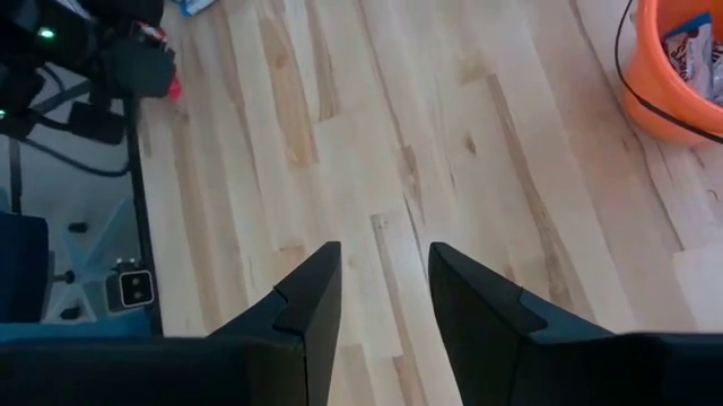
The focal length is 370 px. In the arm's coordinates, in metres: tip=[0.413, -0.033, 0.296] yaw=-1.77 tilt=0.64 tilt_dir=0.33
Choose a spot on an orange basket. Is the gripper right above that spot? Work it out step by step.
Orange basket: at (678, 79)
Spot straight below the gripper: (470, 267)
Offset right in the picture ~ 0.141 m
Offset up in the picture ~ 0.116 m
Picture right, in the arm's axes = (cos(yaw), sin(yaw)) = (cos(-1.77), sin(-1.77)) = (-0.198, -0.980)
Picture up, in the arm's axes = (-sin(yaw), cos(yaw)) = (0.980, -0.198)
Move = offset right * picture right + offset up * picture up = 0.141 * (-0.198, -0.980) + 0.116 * (0.980, -0.198) = (0.086, -0.161) m
Goal = tip + move = (0.413, -0.033) + (0.086, -0.161) = (0.499, -0.194) m
Length of the move = sqrt(0.086**2 + (-0.161)**2) = 0.183 m
Lined up (within 0.02 m)? 0.183 >= 0.02, so no
